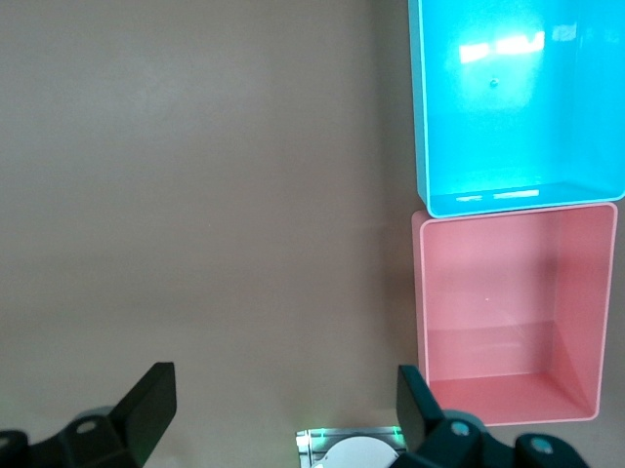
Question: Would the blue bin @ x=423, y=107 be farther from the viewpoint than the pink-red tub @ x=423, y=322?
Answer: Nope.

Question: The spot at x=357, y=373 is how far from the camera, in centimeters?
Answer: Approx. 64.0 cm.

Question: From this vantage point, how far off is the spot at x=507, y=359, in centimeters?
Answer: Approx. 62.8 cm.

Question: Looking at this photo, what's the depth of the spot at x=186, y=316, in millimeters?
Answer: Approx. 623 mm.

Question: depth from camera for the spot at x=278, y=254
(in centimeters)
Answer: Approx. 59.0 cm.

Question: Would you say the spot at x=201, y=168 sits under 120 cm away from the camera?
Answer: Yep.

